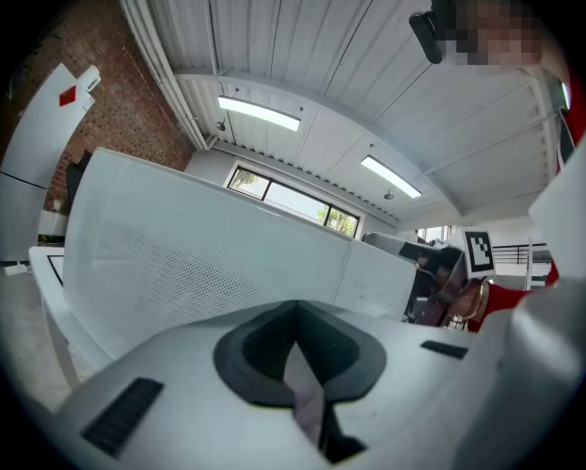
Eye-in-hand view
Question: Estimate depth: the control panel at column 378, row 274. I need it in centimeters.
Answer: about 11.5 cm

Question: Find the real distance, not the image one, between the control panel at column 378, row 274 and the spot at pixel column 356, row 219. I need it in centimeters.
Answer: about 393.0 cm

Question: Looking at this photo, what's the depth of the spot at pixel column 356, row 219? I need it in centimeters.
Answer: about 366.1 cm

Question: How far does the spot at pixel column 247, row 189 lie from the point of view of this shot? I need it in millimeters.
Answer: about 3142 mm

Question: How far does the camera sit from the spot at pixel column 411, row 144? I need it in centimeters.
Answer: about 137.4 cm

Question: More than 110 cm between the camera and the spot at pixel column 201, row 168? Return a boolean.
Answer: true

